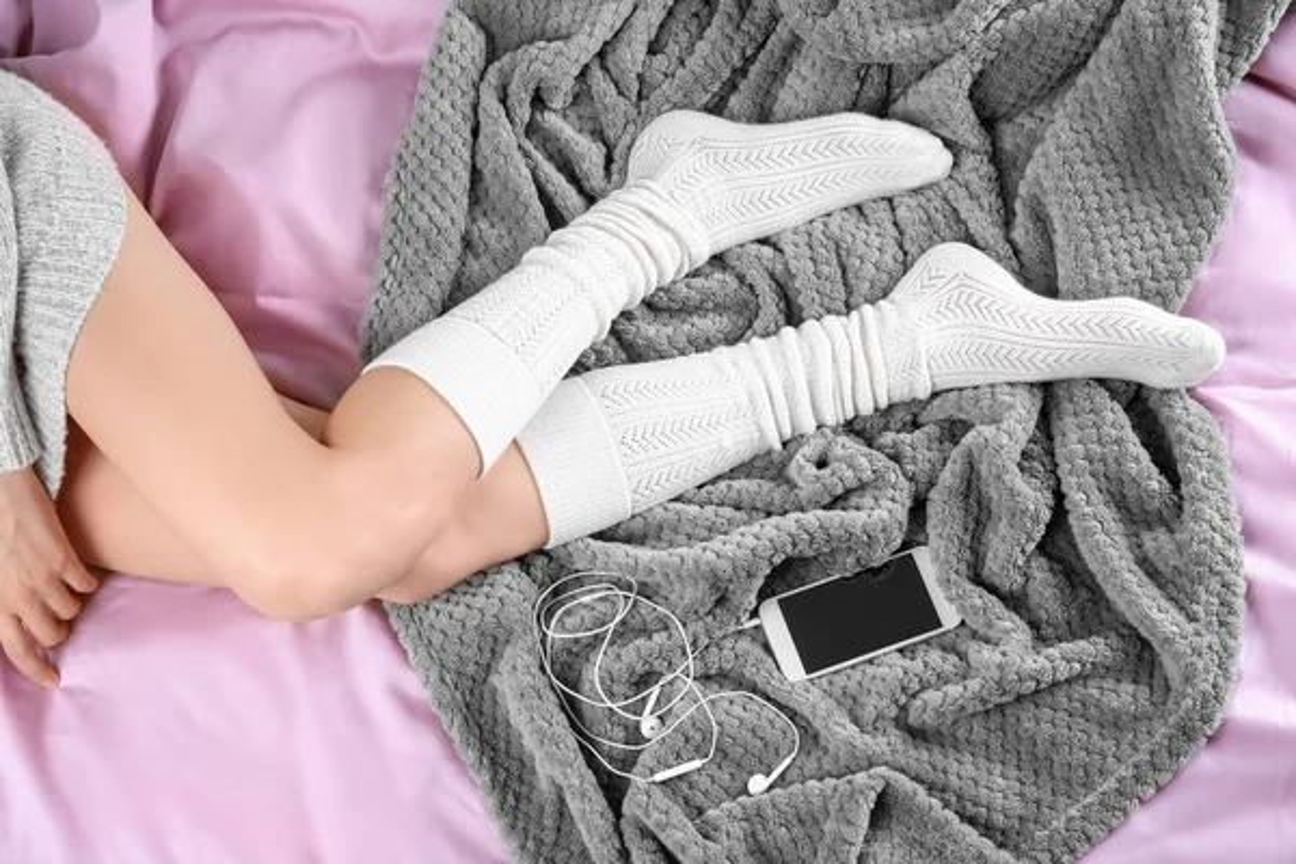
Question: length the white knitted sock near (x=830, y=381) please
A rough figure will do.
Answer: 0.5 meters

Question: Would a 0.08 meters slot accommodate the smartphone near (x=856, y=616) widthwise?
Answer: yes

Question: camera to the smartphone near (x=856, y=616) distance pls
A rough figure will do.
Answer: 1.5 meters

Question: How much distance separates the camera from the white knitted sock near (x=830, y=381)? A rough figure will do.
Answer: 1.6 meters

